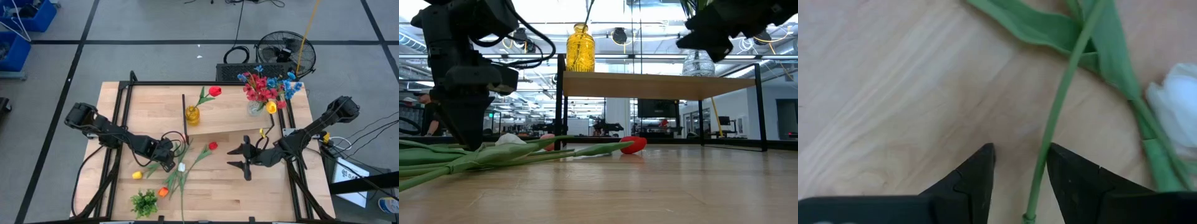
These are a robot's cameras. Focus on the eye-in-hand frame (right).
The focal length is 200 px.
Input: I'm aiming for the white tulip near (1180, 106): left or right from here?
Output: right
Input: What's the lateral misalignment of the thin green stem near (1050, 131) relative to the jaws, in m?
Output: right by 0.016 m
